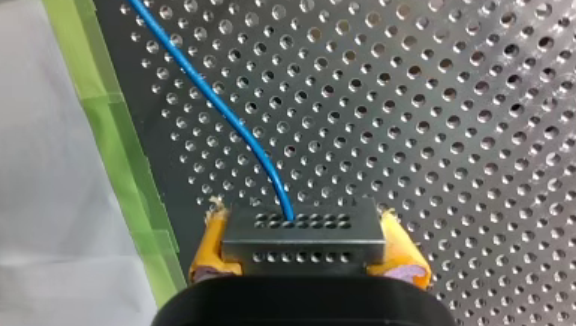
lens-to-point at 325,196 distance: 14.2 in.
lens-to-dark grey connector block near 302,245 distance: 4.2 in.
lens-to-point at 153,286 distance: 17.4 in.
